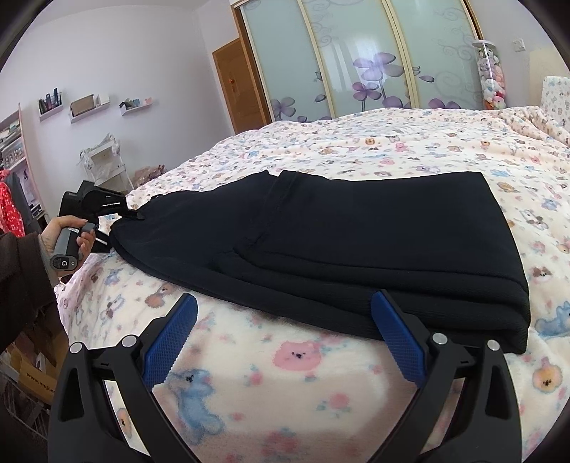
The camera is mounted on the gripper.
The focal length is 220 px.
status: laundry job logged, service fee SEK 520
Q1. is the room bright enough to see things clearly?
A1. yes, it's brightly lit and easy to see.

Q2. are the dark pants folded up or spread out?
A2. partly folded, with one part stretched out

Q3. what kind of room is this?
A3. a bedroom

Q4. What's the z-distance of the spot at pixel (x=369, y=378) from the camera? In millimetres, please. Leave out the unit.
A4. 88

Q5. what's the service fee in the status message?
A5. the service fee is SEK 520.

Q6. What depth does the camera see the black pants @ (x=356, y=242) at? In millimetres, please. Leave out the unit.
A6. 169

